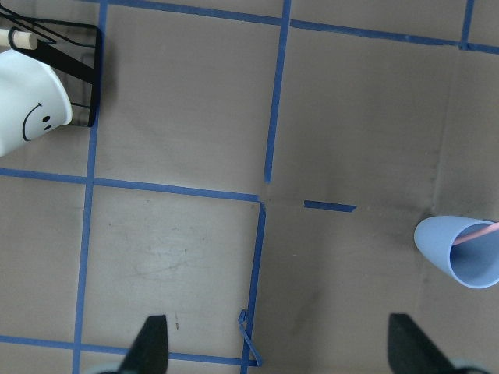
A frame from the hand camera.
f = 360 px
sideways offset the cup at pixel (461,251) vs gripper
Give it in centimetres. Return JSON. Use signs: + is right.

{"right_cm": 27.0}

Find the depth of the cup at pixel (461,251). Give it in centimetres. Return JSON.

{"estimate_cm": 48.5}

